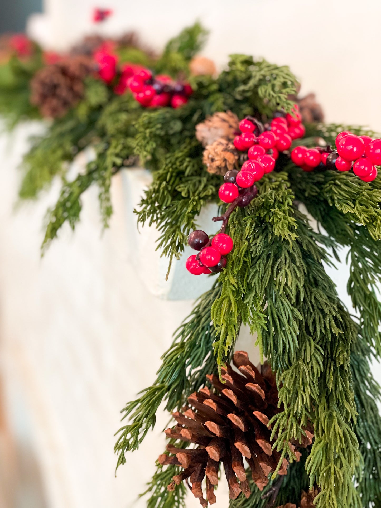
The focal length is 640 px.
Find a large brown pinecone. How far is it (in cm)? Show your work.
Location: (60, 85)
Opposite edges: (38, 107), (89, 57)
Size in pixels = √((89 − 38)² + (107 − 57)²) = 71 px
Real size ≈ 7.6 cm
Depth = focal length × real size / size in pixels = 640 × 7.6 / 71 = 68.5 cm
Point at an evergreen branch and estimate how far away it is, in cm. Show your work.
Location: (173, 375)
Opposite edges: (117, 467), (219, 284)
Size in pixels = √((219 − 117)² + (467 − 284)²) = 210 px
Real size ≈ 12.9 cm
Depth = focal length × real size / size in pixels = 640 × 12.9 / 210 = 39.3 cm
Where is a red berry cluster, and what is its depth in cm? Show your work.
Location: (270, 133)
Opposite edges: (234, 143), (302, 124)
Size in pixels = √((302 − 234)² + (143 − 124)²) = 71 px
Real size ≈ 4.8 cm
Depth = focal length × real size / size in pixels = 640 × 4.8 / 71 = 43.3 cm
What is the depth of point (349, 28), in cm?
55.7
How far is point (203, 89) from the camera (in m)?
0.509
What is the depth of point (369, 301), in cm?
39.7
